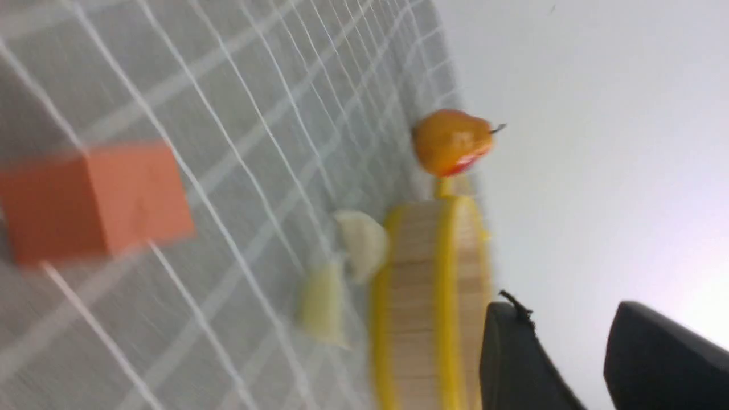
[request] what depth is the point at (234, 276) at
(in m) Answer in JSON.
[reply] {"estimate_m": 0.268}
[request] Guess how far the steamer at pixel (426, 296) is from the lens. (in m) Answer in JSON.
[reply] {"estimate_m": 0.387}
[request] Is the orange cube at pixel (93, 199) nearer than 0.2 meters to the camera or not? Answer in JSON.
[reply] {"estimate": true}
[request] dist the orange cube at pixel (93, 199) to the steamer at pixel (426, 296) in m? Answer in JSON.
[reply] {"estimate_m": 0.282}
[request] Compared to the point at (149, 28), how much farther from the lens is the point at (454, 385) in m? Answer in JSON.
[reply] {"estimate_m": 0.142}
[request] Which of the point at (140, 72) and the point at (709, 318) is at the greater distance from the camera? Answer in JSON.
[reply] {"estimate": "point at (709, 318)"}
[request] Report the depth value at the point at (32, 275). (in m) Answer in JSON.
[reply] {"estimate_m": 0.161}
